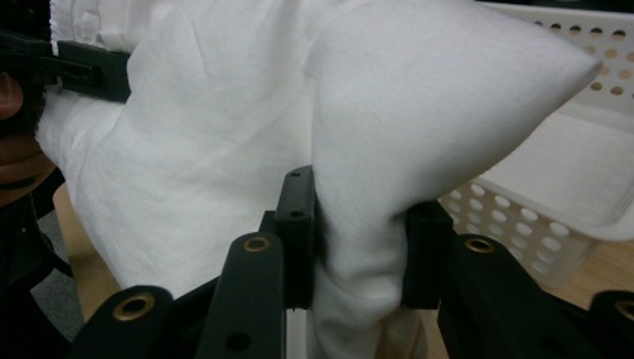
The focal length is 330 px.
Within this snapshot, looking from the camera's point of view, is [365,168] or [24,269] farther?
[24,269]

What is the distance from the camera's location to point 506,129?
7.1 cm

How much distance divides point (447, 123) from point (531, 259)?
18.8 centimetres

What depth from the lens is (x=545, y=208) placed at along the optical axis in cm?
17.4

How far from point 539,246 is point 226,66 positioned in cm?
20.3

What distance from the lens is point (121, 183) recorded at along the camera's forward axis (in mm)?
140

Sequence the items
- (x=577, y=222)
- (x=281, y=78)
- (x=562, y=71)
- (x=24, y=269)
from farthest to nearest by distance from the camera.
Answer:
(x=24, y=269)
(x=577, y=222)
(x=281, y=78)
(x=562, y=71)

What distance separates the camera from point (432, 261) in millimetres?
77

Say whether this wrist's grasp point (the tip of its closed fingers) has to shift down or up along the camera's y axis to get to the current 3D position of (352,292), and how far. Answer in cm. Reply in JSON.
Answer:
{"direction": "down", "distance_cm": 2.3}

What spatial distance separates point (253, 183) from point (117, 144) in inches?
2.88

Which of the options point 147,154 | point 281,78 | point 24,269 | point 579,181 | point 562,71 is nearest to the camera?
point 562,71

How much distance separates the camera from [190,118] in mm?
133

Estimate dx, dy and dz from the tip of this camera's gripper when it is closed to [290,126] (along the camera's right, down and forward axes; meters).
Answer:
(-0.018, -0.026, 0.006)

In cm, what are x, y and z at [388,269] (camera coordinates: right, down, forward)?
(1.8, 2.3, 8.4)

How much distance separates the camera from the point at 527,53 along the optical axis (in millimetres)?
69

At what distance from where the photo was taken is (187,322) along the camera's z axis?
0.212ft

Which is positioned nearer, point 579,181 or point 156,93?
point 156,93

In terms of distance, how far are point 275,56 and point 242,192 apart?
52 mm

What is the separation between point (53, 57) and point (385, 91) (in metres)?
0.17

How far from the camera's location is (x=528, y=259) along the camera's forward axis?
0.700ft

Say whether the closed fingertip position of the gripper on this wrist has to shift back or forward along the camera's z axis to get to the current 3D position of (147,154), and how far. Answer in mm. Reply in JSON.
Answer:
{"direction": "forward", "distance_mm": 25}

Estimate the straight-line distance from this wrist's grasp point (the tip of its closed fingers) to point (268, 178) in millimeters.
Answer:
30

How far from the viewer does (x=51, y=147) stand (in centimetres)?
17.9

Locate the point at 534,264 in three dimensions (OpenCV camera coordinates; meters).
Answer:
(0.143, 0.056, 0.211)

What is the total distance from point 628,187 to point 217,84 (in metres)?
0.30

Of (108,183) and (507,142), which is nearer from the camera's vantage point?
(507,142)

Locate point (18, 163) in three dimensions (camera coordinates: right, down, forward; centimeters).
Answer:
(-19.2, -1.0, 20.8)
